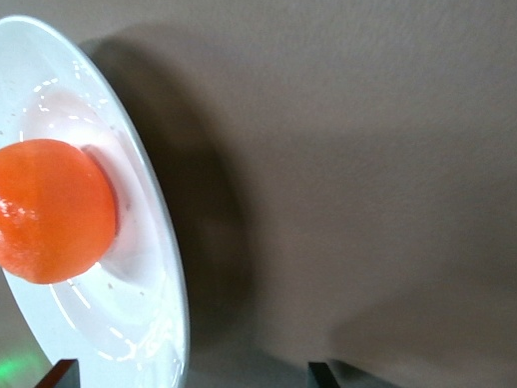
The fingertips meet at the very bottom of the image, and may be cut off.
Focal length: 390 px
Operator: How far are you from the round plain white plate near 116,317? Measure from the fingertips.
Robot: 10.2 centimetres
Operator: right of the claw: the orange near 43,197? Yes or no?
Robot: no
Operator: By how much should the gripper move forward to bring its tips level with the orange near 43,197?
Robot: 2.6 centimetres
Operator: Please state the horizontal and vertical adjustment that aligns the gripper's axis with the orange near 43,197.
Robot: left by 7.3 centimetres / up by 7.2 centimetres
